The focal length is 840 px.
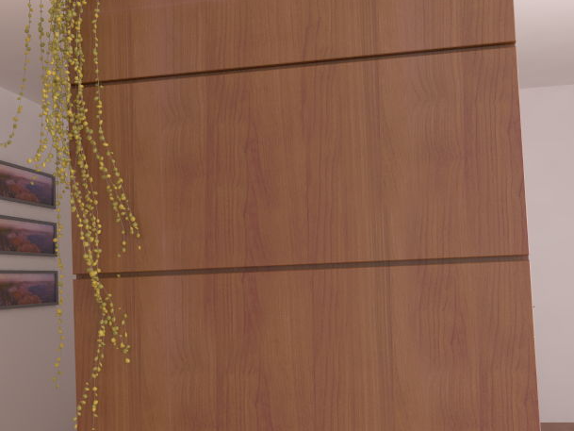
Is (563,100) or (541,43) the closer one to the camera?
(541,43)

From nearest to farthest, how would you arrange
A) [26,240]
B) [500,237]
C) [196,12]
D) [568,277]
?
[500,237]
[196,12]
[26,240]
[568,277]

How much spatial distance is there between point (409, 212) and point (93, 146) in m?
0.63

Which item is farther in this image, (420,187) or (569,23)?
(569,23)

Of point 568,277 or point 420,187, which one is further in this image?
point 568,277

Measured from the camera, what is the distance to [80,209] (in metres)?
1.71

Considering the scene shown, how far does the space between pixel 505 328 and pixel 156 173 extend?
74 cm

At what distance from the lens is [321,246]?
163cm

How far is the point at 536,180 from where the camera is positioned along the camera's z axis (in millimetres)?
6178

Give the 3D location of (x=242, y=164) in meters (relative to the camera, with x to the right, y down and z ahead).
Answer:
(-0.09, -0.10, 1.67)

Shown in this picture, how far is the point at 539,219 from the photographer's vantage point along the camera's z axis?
6158mm

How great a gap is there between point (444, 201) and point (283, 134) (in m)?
0.34

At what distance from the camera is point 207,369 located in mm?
1648

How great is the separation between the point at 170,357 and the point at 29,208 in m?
4.27

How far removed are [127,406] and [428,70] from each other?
89cm

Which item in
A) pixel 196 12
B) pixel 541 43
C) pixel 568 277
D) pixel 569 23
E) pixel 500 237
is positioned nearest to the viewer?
pixel 500 237

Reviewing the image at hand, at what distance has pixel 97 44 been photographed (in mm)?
1680

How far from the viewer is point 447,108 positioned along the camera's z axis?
1.61 m

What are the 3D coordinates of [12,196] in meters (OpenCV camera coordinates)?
(-1.80, -0.12, 5.37)

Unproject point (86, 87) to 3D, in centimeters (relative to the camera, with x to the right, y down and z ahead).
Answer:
(-42, -27, 173)

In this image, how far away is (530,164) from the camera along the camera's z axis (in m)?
6.19

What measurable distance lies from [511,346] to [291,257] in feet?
1.44

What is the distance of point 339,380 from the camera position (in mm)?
1608
